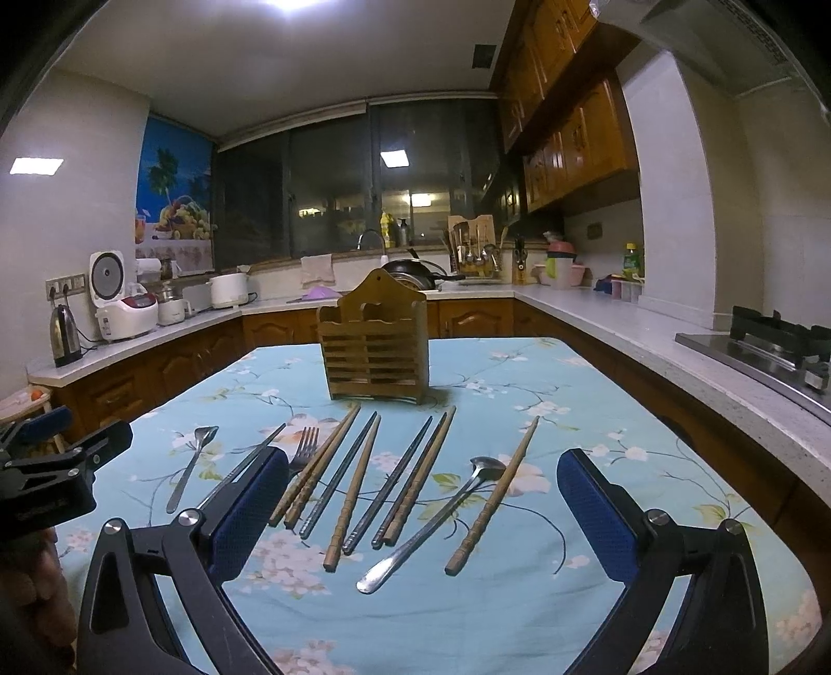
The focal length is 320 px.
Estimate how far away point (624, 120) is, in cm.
66.5
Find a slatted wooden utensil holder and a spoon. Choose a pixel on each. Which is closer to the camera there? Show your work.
Slatted wooden utensil holder: pixel (373, 338), depth ≈ 42.3 cm
Spoon: pixel (486, 467), depth ≈ 28.2 cm
Compare the depths: 28.2 < 42.3
Answer: spoon
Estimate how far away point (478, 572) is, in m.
0.17
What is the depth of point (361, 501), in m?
0.24
